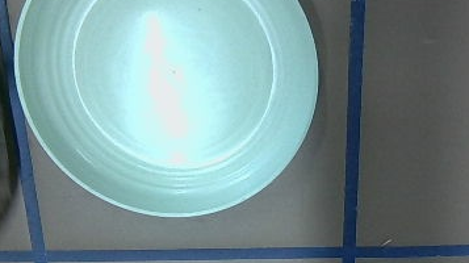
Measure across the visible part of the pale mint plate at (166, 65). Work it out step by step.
Actual size: about 19.7 cm
Edges: (16, 68), (318, 68)
Size in pixels = 318 - 16 = 302 px
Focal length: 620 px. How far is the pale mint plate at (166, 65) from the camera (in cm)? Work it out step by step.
Depth = focal length * actual size / size in pixels = 620 * 19.7 / 302 = 40.4 cm
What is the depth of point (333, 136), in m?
0.447
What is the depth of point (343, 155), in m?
0.452
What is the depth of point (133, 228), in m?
0.467
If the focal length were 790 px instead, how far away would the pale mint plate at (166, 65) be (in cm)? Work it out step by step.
Depth = focal length * actual size / size in pixels = 790 * 19.7 / 302 = 51.5 cm
